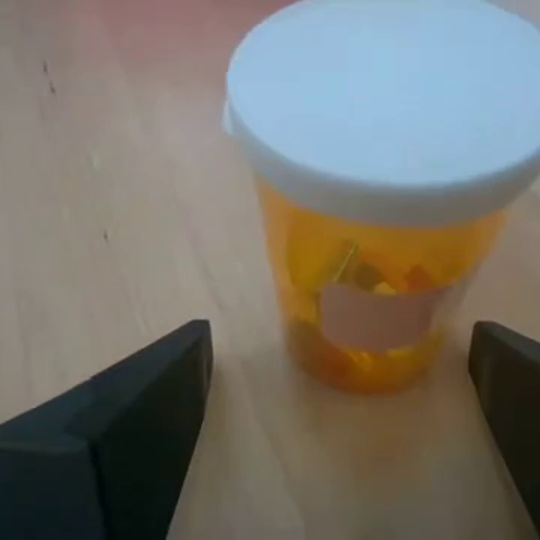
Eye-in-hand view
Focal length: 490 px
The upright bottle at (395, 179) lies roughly 63 mm from the fingertips.
